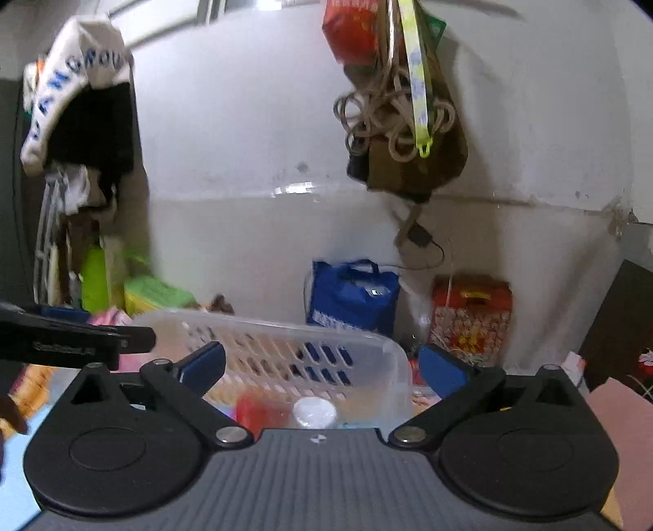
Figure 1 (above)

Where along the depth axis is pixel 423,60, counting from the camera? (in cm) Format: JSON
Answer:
{"answer_cm": 46.5}
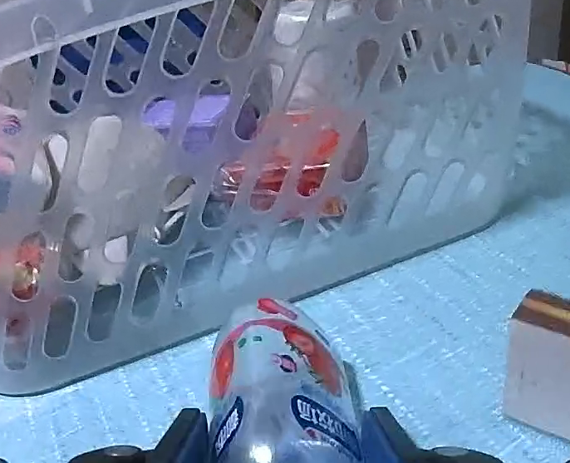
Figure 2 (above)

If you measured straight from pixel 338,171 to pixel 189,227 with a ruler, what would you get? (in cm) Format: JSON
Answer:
{"answer_cm": 5.2}
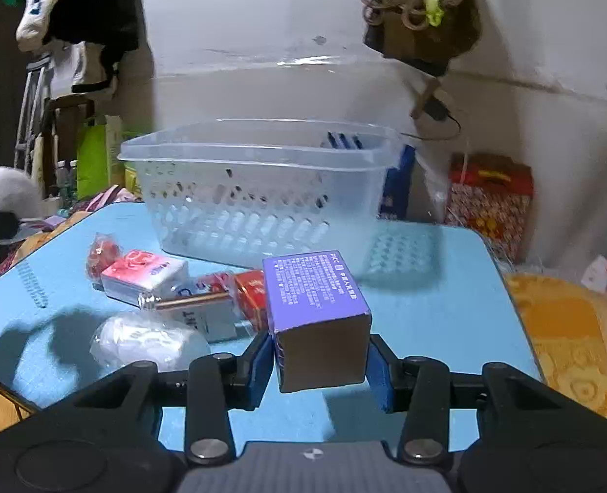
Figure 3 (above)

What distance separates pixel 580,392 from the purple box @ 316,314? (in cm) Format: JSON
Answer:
{"answer_cm": 57.2}
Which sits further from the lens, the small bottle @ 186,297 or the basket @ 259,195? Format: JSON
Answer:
{"answer": "basket"}
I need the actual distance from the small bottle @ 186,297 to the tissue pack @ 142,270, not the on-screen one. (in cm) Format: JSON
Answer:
{"answer_cm": 8.5}
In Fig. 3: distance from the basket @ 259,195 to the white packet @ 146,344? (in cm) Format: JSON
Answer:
{"answer_cm": 15.9}
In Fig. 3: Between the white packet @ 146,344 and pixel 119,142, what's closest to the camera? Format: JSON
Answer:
{"answer": "white packet @ 146,344"}
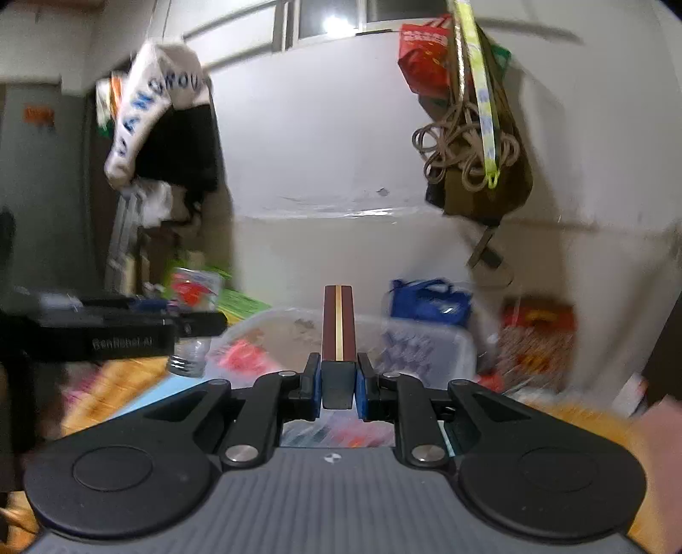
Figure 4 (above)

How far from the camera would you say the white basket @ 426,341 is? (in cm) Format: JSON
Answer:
{"answer_cm": 37.2}
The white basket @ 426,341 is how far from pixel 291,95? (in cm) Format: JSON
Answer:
{"answer_cm": 102.0}
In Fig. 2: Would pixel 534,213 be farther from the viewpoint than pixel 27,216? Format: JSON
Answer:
{"answer": true}
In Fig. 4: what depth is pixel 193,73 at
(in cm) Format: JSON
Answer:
{"answer_cm": 99.0}
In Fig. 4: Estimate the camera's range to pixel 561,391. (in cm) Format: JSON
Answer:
{"answer_cm": 86.3}
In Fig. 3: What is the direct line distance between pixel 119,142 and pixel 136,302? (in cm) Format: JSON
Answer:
{"answer_cm": 108.1}
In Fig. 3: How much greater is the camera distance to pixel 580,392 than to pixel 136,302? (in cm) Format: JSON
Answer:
{"answer_cm": 12.5}
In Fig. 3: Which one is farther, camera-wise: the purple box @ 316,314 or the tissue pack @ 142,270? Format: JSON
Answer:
{"answer": "tissue pack"}
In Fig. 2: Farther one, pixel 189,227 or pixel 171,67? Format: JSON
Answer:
{"answer": "pixel 189,227"}
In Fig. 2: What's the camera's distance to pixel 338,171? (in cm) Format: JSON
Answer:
{"answer_cm": 20.1}
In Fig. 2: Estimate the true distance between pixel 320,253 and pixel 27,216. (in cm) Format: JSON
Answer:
{"answer_cm": 10.0}
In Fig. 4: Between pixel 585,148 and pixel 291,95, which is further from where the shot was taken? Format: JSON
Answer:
{"answer": "pixel 291,95"}
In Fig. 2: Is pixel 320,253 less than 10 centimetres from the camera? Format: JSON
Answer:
{"answer": false}
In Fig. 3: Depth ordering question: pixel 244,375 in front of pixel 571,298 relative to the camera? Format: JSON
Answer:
{"answer": true}
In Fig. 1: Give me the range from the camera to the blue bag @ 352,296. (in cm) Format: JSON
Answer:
{"answer_cm": 79.3}
